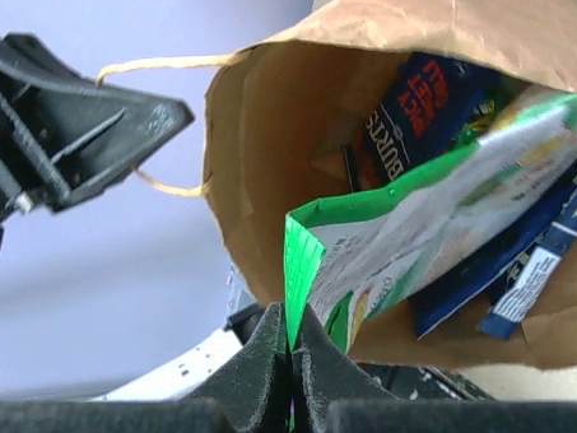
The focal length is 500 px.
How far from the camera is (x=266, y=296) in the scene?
0.308 meters

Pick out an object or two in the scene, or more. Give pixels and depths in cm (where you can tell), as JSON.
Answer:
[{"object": "blue-white pouch", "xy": [566, 233], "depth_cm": 30.1}, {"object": "dark blue packet", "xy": [428, 97]}]

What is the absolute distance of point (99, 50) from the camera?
25.59 inches

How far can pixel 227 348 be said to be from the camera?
532 mm

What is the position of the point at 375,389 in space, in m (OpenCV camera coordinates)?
(0.015, 0.029, 0.082)

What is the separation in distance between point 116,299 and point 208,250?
0.538ft

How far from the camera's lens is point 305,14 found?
30.53 inches

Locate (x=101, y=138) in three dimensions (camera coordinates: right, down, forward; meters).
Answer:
(-0.103, -0.043, 0.281)

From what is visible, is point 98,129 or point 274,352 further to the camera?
point 98,129

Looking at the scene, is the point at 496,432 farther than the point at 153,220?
No

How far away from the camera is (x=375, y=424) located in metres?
0.032

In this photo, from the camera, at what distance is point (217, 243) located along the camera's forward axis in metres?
0.833

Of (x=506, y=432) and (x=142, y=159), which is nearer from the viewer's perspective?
(x=506, y=432)

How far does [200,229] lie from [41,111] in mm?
533

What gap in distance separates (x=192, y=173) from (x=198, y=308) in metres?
0.240

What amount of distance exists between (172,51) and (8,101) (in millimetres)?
452

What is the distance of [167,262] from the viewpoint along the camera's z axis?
79.7cm

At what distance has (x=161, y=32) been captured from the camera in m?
0.681
